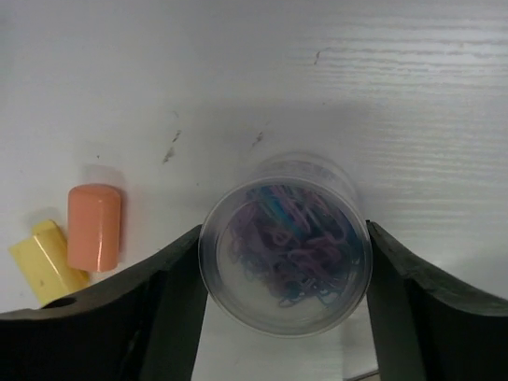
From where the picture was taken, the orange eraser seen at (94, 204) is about 17 cm away.
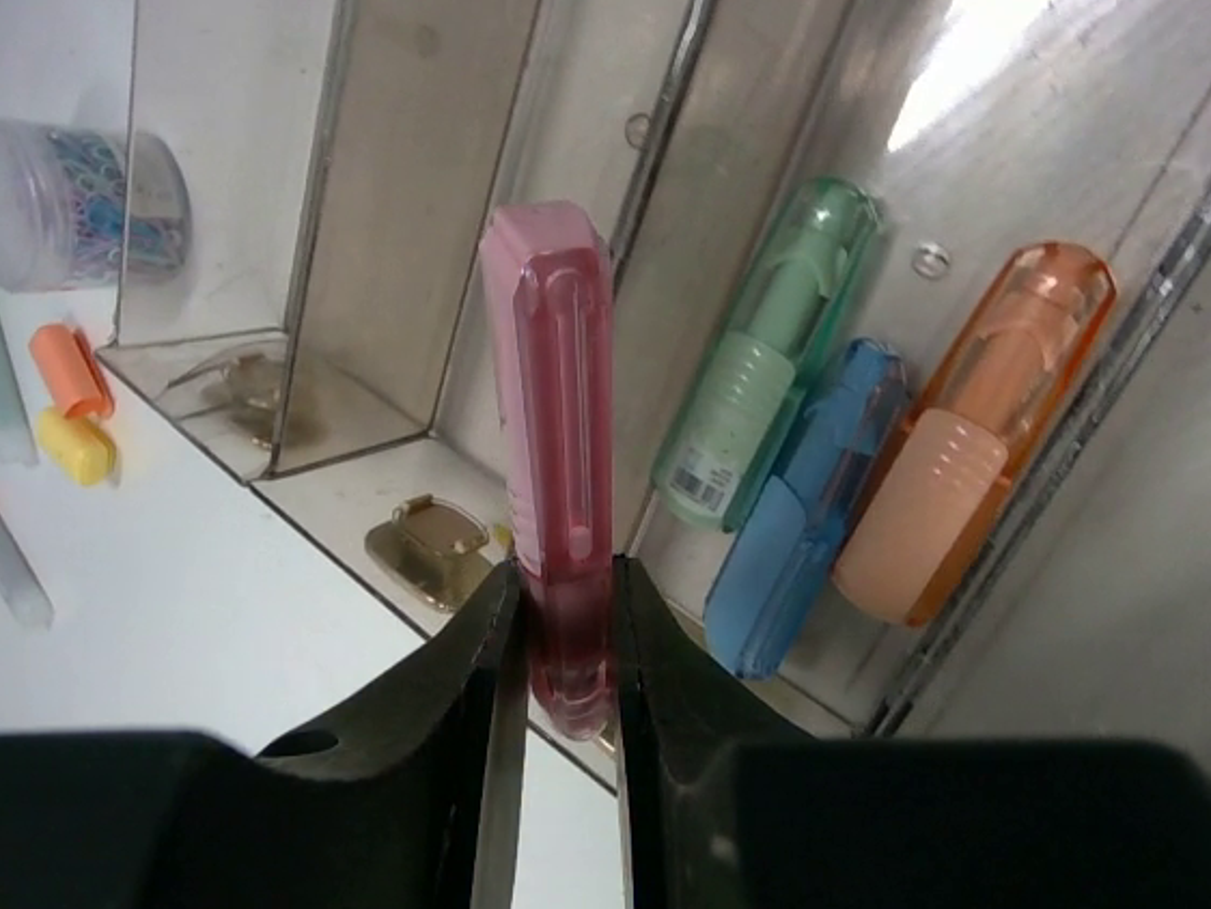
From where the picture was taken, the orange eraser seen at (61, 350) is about 38 cm away.
